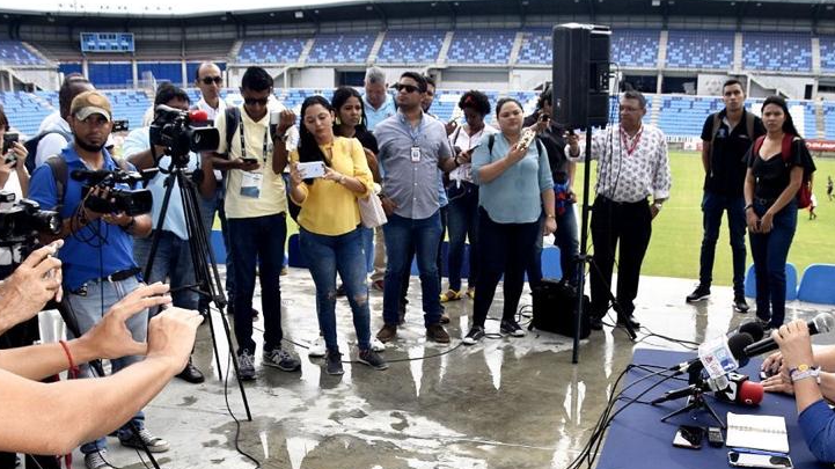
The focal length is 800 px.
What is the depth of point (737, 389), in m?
3.059
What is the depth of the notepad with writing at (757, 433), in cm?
273.0
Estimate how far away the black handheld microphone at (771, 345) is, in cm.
297.5
